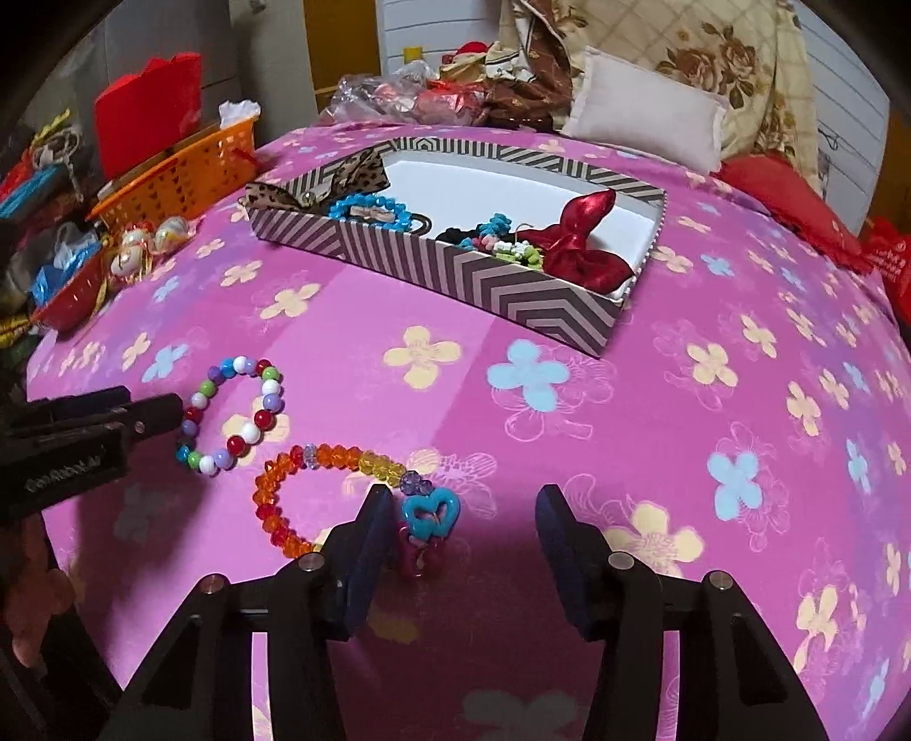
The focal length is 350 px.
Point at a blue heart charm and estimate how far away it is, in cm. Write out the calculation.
Pixel: (422, 528)
Edge pixels: (406, 522), (460, 507)
Size in the image = √((460 - 406)² + (522 - 507)²) = 56 px
Physical size ≈ 2.0 cm
Distance = focal length · physical size / size in the image = 350 · 2.0 / 56 = 12.5 cm
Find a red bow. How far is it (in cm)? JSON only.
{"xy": [599, 271], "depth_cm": 17.1}
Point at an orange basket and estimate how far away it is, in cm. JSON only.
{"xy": [194, 191], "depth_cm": 35.3}
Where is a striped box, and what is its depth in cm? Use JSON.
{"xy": [555, 307], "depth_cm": 15.8}
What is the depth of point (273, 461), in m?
0.140
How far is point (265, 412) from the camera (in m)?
0.149
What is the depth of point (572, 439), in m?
0.143
